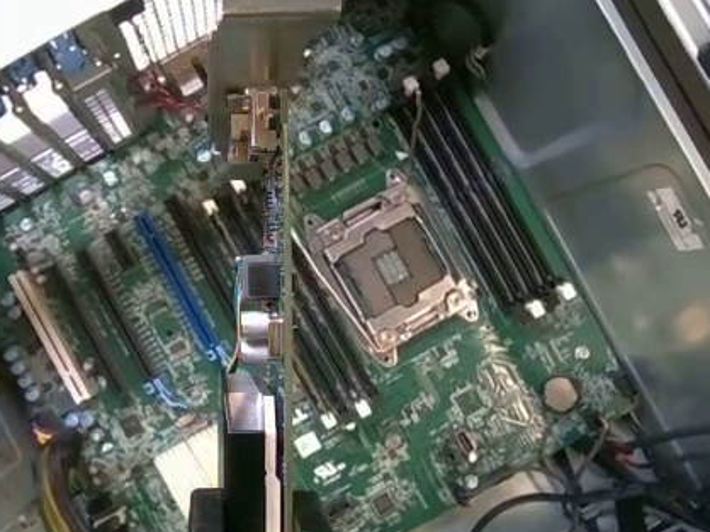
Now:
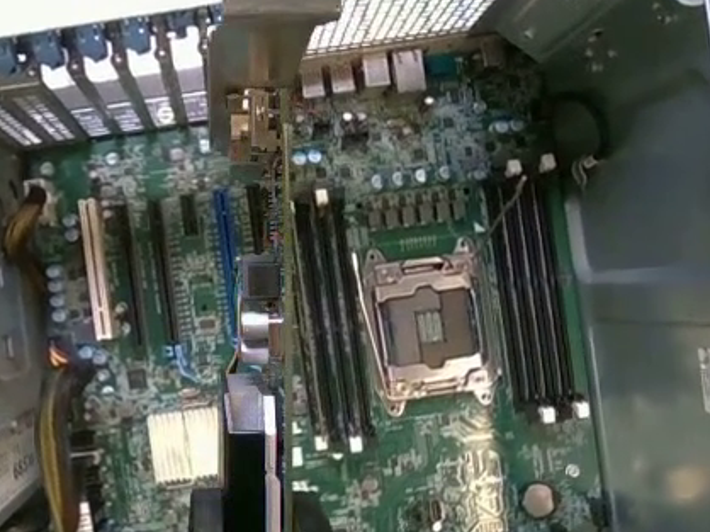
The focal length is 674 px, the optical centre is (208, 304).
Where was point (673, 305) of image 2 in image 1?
[609, 159]
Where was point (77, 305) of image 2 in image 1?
[46, 377]
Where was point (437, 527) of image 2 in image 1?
[473, 458]
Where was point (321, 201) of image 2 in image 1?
[240, 188]
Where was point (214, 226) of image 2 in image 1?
[148, 251]
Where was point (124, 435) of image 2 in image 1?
[140, 485]
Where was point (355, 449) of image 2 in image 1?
[365, 413]
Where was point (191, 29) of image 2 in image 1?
[39, 75]
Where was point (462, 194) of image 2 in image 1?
[373, 129]
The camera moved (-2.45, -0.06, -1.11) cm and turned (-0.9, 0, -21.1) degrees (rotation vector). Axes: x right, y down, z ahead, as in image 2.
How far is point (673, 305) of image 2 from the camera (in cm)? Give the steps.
Same point in image 1: (609, 159)
Lens distortion: small
Without the rotation = (609, 159) rotated by (0.9, 0, 21.1) degrees = (637, 303)
Shift in x = 637 − 673 = -36 px
Pixels from centre = 637 − 208 = 429 px
Depth = (focal length × move right − pixels from centre × move ahead) ÷ shift = (674 × (-2.45) − 429 × (-1.11)) ÷ (-36) = (-1651.3 − (-476.19)) ÷ (-36) = -1175.11 ÷ (-36) = 32.6 cm
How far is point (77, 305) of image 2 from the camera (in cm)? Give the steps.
Same point in image 1: (46, 377)
Lens distortion: small
Without the rotation = (46, 377) rotated by (0.9, 0, 21.1) degrees = (33, 303)
Shift in x = 33 − 77 = -44 px
Pixels from centre = 33 − 208 = -175 px
Depth = (focal length × move right − pixels from centre × move ahead) ÷ shift = (674 × (-2.45) − (-175) × (-1.11)) ÷ (-44) = (-1651.3 − 194.25) ÷ (-44) = -1845.55 ÷ (-44) = 41.9 cm
